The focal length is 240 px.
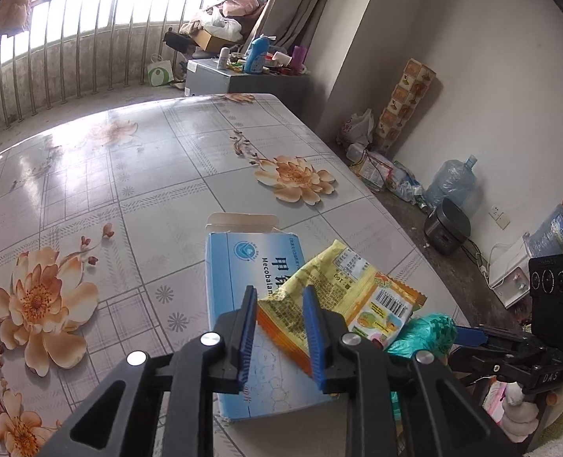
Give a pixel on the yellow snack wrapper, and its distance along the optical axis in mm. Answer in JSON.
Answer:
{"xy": [340, 298], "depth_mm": 155}

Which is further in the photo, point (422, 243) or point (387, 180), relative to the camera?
point (387, 180)

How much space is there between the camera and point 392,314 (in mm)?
150

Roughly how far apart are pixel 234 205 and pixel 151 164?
11.5 centimetres

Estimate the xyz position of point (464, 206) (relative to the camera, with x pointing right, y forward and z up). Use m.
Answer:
(1.233, 1.290, 0.163)

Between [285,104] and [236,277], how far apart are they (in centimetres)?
122.2

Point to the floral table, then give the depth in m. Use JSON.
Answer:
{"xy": [119, 176], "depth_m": 0.218}

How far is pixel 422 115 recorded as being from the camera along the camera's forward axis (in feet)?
4.288

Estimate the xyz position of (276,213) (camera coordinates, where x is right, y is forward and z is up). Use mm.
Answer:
(-5, 247, 15)

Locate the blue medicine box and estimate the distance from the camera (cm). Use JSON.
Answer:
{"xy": [249, 263], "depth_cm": 16.3}

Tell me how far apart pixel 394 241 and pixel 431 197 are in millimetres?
1294

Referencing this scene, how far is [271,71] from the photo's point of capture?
95.5 cm

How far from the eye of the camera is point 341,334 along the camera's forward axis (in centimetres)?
7.8

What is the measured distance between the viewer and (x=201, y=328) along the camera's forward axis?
15.2 centimetres

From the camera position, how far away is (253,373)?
115 millimetres

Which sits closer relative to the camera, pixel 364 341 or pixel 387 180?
pixel 364 341

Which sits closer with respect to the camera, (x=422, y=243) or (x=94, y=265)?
(x=94, y=265)

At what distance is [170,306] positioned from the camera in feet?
0.508

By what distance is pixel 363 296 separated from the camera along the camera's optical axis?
15.7cm

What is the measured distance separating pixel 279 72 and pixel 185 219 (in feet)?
3.544
